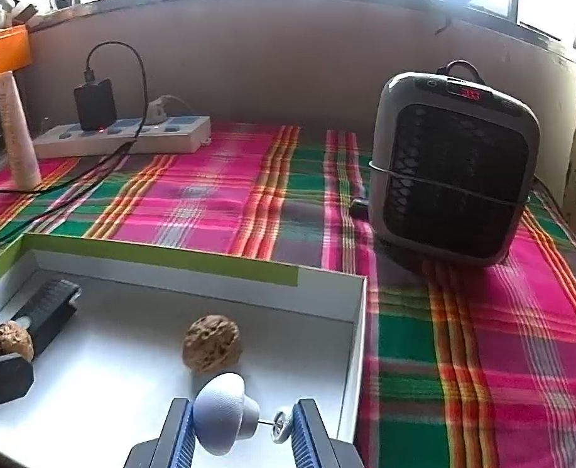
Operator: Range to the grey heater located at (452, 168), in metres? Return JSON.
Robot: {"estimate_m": 0.242}
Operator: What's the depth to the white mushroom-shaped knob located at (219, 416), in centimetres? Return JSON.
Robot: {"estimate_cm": 9.7}
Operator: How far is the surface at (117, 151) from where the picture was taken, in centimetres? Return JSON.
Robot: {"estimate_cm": 40.9}
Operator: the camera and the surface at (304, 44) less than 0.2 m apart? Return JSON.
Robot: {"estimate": false}
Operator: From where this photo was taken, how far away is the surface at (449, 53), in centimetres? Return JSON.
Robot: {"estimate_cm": 50.1}
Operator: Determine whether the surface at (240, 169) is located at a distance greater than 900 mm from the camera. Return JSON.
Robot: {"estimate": false}
